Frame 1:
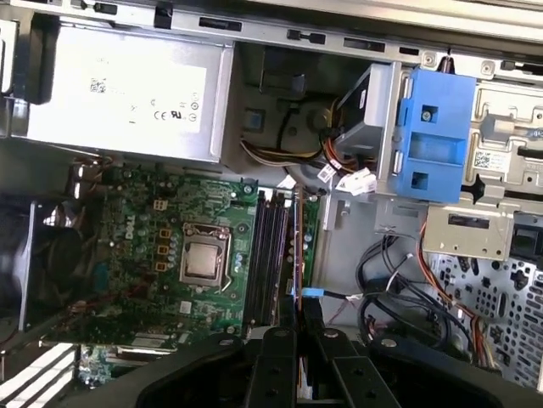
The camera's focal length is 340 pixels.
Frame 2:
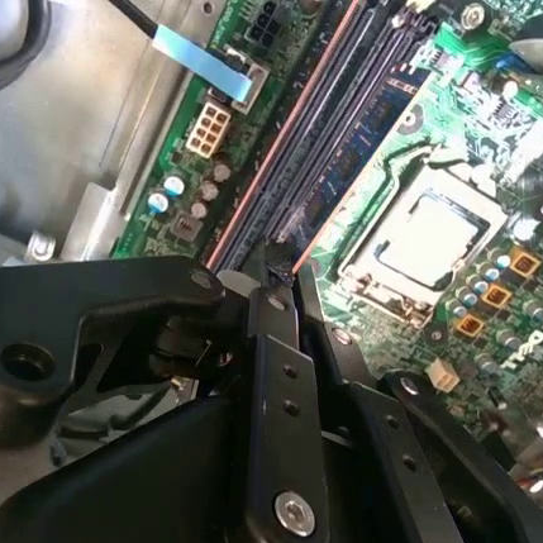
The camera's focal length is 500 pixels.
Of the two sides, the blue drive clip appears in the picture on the left.
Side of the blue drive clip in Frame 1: right.
